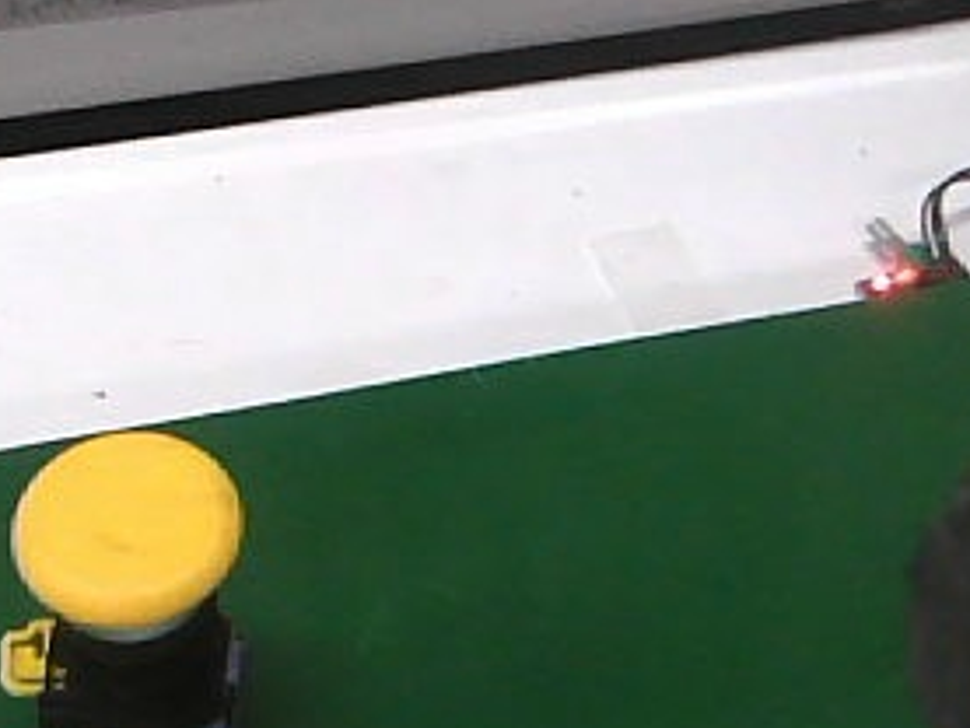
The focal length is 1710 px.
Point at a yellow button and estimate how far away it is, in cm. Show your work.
Pixel: (127, 523)
Opposite edges: (50, 607), (204, 453)
Apparent size = sqrt((204 - 50)**2 + (607 - 453)**2) = 218 px
True size ~ 3.5 cm
Depth = focal length * true size / apparent size = 1710 * 3.5 / 218 = 27.5 cm
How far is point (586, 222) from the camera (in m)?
0.546
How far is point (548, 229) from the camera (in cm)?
54.3
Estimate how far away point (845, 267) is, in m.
0.532
